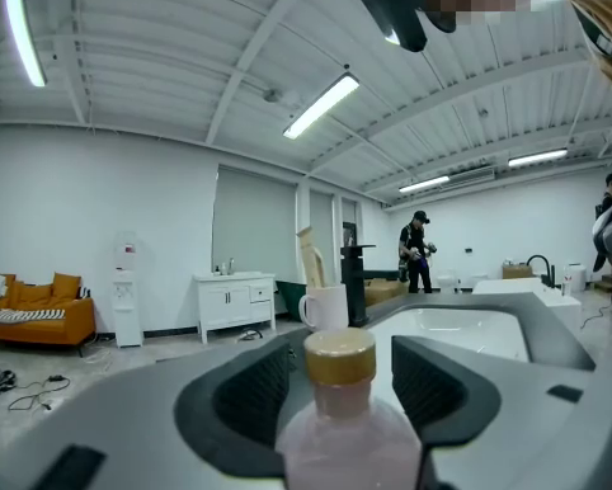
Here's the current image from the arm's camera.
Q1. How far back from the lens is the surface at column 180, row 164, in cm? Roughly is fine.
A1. 249 centimeters, roughly.

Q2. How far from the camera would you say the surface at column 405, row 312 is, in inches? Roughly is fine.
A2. The depth is 19 inches.

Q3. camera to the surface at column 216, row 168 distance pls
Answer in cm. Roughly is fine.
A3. About 280 centimeters.

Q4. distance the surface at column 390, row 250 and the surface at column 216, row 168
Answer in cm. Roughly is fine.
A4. Close to 451 centimeters.

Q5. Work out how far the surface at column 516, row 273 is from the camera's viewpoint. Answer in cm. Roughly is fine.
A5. Somewhere near 215 centimeters.

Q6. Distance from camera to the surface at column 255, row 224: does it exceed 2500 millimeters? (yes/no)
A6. yes

